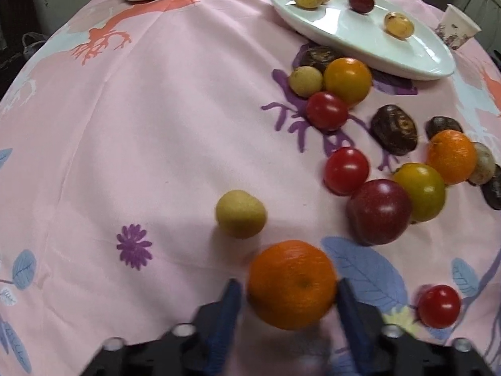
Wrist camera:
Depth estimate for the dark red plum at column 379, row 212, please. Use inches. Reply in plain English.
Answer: Measured from the camera, the dark red plum at column 379, row 212 is 5.1 inches away.
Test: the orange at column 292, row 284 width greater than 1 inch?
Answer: Yes
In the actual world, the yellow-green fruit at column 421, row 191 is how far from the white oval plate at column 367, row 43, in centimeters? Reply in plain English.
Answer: The yellow-green fruit at column 421, row 191 and the white oval plate at column 367, row 43 are 21.7 centimeters apart.
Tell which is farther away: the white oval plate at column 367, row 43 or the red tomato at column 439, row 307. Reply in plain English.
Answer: Between the white oval plate at column 367, row 43 and the red tomato at column 439, row 307, the object deeper in the scene is the white oval plate.
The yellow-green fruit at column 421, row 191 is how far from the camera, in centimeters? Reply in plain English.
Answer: From where the picture was taken, the yellow-green fruit at column 421, row 191 is about 14.3 centimeters away.
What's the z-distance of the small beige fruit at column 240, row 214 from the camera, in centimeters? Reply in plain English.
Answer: The small beige fruit at column 240, row 214 sits 12.7 centimeters from the camera.
